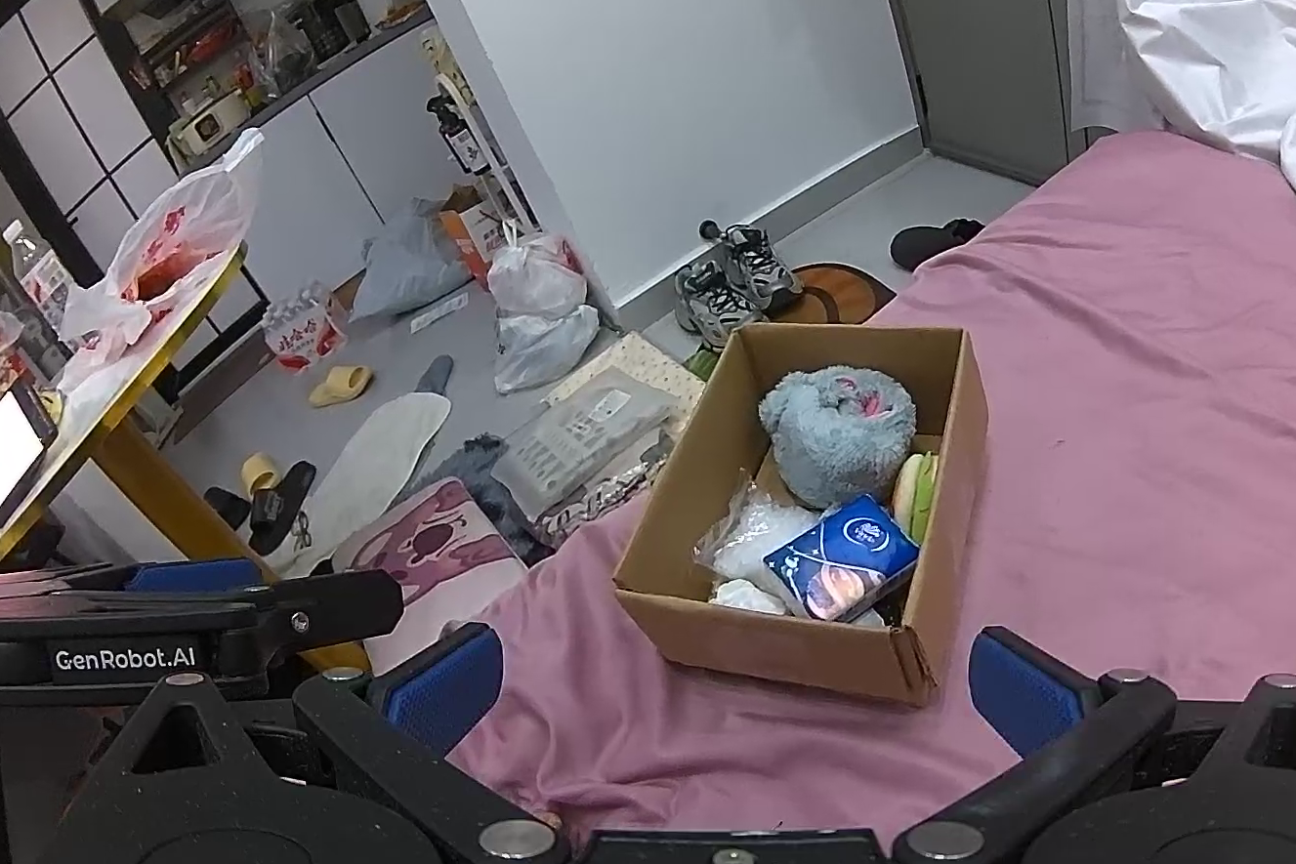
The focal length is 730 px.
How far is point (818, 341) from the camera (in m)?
0.429
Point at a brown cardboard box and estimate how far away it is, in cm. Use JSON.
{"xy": [774, 649], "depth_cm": 32.8}
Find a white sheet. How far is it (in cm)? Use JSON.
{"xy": [1231, 15], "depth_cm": 53.3}
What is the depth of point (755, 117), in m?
1.367
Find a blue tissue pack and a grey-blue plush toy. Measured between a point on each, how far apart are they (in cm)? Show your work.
Blue tissue pack: at (840, 566), depth ≈ 35.4 cm
Grey-blue plush toy: at (840, 425), depth ≈ 39.5 cm
Difference across the image ≈ 7.1 cm
Depth difference = 39.5 − 35.4 = 4.1 cm
Straight-line distance = √(difference across the image² + depth difference²) = √(7.1² + 4.1²) = 8.2 cm
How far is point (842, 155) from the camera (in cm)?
152.5
